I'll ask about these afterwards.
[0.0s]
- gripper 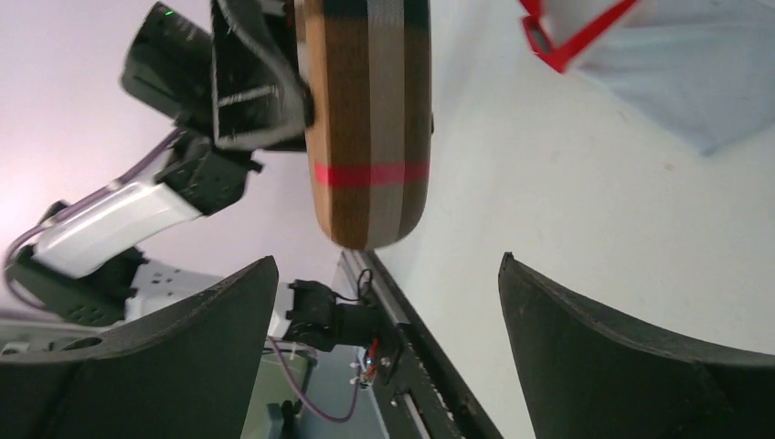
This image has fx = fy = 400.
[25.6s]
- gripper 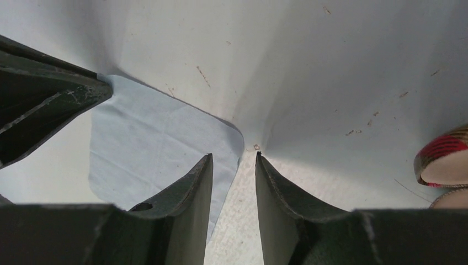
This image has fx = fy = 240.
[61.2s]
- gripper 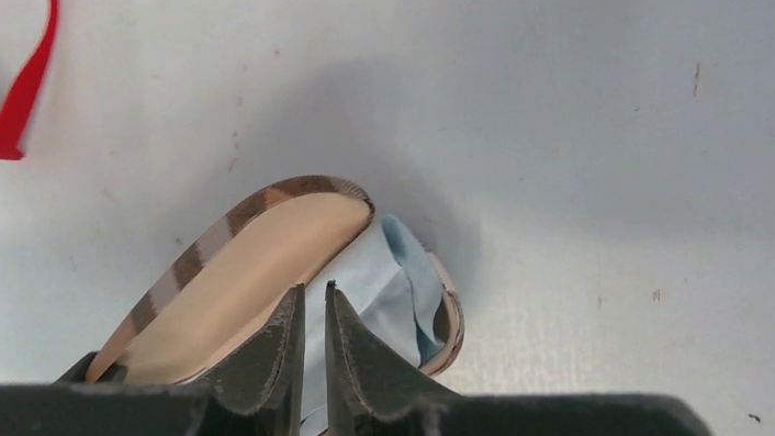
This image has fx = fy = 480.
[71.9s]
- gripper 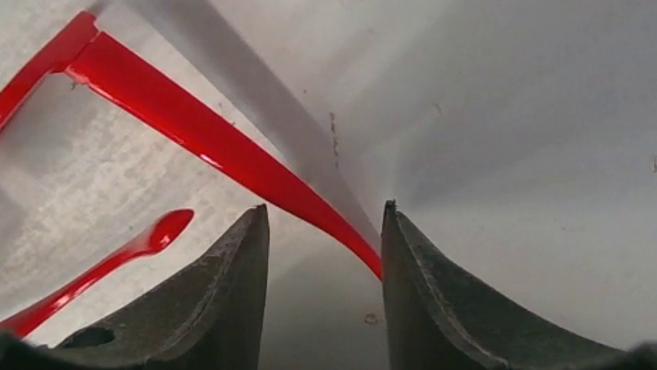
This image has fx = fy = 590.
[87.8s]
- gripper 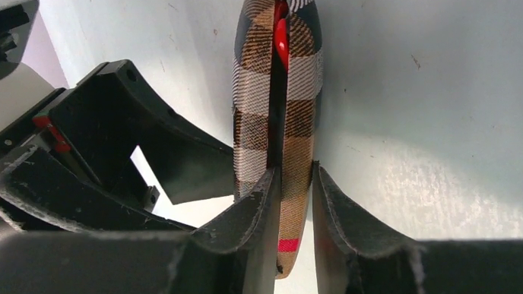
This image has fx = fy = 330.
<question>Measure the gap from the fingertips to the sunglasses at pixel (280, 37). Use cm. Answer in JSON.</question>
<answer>{"answer_cm": 6}</answer>
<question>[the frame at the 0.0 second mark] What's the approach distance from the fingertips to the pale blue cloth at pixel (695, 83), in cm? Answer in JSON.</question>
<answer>{"answer_cm": 14}</answer>
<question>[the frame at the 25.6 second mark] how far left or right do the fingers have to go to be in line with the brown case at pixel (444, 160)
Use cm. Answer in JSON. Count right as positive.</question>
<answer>{"right_cm": 8}</answer>
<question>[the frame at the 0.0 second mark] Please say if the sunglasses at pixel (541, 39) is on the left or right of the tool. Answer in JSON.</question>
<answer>{"answer": "right"}</answer>
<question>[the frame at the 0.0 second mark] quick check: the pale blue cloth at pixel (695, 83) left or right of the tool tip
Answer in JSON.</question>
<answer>{"answer": "right"}</answer>
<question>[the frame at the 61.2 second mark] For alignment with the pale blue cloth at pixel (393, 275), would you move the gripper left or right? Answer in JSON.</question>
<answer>{"answer": "right"}</answer>
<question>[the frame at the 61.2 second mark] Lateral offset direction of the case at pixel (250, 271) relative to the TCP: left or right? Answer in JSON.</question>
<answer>{"answer": "left"}</answer>
